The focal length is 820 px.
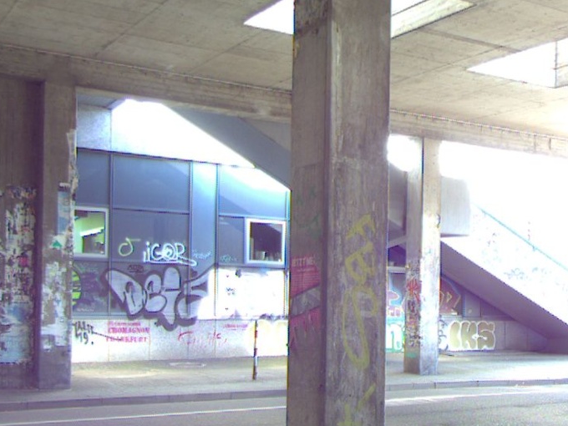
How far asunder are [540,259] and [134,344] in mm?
9927

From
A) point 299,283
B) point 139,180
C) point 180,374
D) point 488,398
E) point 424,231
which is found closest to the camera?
point 299,283

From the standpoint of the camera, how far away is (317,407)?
5.12 m

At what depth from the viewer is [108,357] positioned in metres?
16.2

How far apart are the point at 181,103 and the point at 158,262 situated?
402 centimetres

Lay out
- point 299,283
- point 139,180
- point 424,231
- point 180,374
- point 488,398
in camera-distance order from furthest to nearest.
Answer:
point 139,180
point 424,231
point 180,374
point 488,398
point 299,283

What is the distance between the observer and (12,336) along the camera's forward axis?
40.5 feet

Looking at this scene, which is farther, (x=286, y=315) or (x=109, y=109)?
(x=109, y=109)

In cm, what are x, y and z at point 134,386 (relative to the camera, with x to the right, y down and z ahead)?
(-226, 253, 1242)

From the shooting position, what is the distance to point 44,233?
12.4m

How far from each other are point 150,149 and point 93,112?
4.38 ft

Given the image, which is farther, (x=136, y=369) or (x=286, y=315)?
(x=136, y=369)

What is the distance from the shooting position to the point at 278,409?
5.53 m

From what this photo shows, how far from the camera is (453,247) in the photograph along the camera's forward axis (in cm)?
1865

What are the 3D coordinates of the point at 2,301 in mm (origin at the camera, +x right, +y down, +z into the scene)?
(-4148, 1276, 12294)

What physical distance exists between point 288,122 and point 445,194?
11.9m

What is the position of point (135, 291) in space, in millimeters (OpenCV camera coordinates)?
(-2999, 1548, 16866)

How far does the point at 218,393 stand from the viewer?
12133 mm

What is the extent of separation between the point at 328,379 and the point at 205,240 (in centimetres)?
1266

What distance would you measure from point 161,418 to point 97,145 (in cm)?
832

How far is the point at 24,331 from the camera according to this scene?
1239 cm

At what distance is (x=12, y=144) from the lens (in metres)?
12.5

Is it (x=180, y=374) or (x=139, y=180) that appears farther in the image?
(x=139, y=180)
